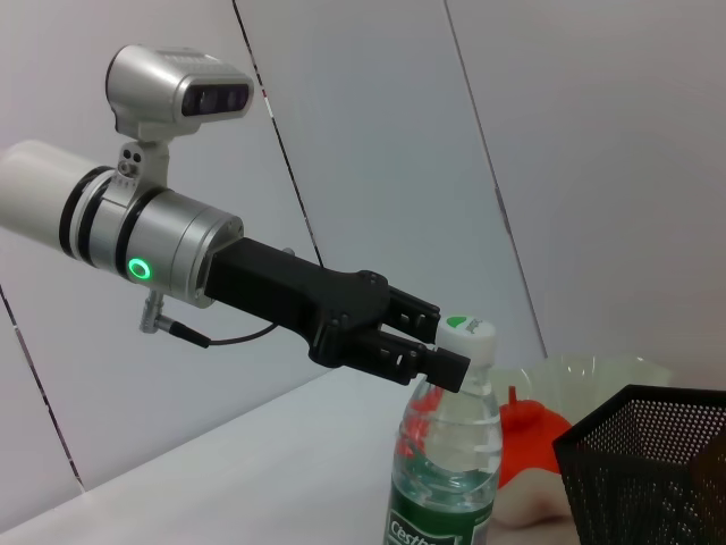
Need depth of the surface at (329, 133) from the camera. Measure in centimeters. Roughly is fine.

87

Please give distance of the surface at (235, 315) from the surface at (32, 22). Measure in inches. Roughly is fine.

17

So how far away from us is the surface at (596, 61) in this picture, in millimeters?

526

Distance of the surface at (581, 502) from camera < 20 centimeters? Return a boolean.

False

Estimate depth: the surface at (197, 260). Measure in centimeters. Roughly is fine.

37

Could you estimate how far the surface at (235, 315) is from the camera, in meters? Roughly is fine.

0.95

